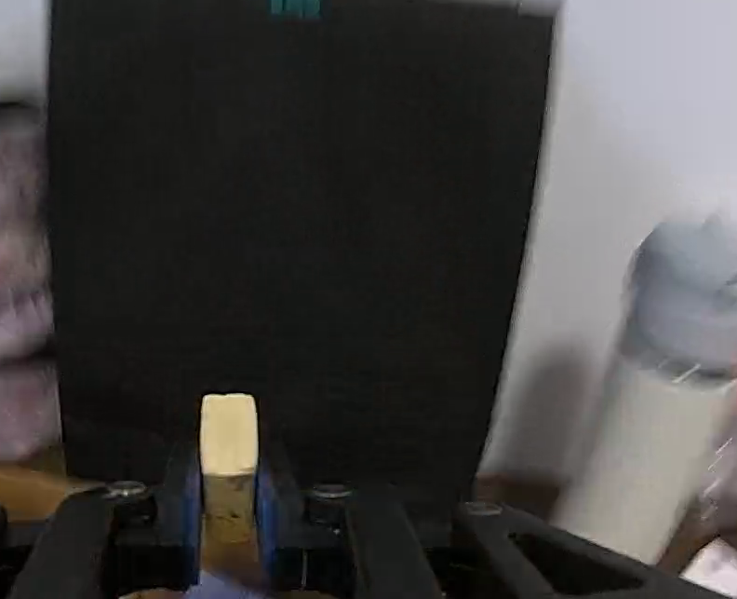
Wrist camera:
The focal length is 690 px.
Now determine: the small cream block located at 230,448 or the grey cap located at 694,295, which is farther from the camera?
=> The grey cap.
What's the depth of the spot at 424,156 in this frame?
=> 30.2 cm.
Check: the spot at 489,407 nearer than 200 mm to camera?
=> No.
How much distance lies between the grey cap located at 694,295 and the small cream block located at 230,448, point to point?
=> 21.2 cm.
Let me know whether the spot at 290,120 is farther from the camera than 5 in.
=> Yes.
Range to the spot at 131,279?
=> 35.3 cm.
